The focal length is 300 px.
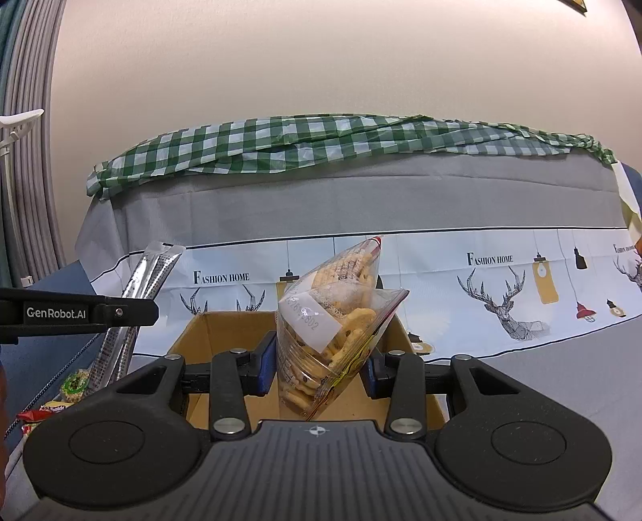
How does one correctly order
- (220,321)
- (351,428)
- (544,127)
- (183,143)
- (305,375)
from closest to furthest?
(351,428) → (305,375) → (220,321) → (183,143) → (544,127)

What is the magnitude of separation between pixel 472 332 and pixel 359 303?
0.53 metres

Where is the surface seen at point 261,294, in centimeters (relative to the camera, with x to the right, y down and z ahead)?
(-12.1, 5.3, 63.9)

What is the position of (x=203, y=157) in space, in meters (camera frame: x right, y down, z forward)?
(-0.254, -0.248, 0.598)

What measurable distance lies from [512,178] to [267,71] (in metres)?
0.72

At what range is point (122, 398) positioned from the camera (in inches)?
2.30

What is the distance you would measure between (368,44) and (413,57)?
0.450 ft

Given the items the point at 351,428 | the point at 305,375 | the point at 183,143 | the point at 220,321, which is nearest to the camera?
the point at 351,428

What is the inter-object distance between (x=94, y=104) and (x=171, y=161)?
1.757 feet

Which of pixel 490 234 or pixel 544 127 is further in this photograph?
pixel 544 127

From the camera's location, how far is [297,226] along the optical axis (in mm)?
635

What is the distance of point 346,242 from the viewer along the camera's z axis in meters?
0.64

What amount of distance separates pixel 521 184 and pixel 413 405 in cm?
79.8

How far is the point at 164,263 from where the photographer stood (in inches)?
8.16

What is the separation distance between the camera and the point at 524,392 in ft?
0.20

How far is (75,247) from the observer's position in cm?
58.8

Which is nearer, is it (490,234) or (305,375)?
(305,375)

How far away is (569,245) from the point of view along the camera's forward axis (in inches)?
23.94

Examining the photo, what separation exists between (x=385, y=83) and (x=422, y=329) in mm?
653

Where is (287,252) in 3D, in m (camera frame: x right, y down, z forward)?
(-0.065, -0.036, 0.635)

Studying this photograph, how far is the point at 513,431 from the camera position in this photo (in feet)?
0.15

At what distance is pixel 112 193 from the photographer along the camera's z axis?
58.5 centimetres

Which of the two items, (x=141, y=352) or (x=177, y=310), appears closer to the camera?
(x=141, y=352)
